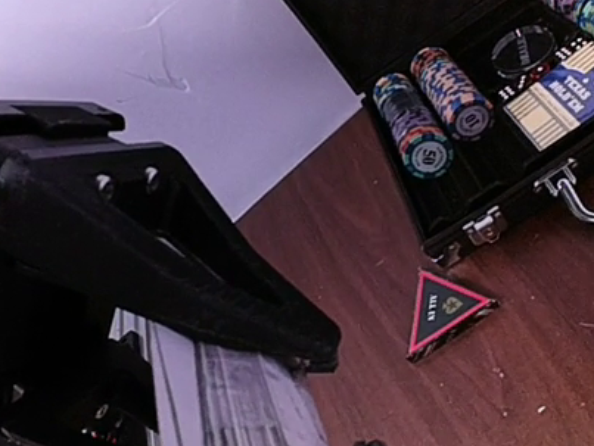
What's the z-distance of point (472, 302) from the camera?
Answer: 30.2 cm
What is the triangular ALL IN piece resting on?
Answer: The brown wood-look surface
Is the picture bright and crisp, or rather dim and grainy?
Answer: Rather dim and grainy
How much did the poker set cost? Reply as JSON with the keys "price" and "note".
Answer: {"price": null, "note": "can't tell from the photo"}
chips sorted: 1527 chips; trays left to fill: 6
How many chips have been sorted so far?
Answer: 1527 chips
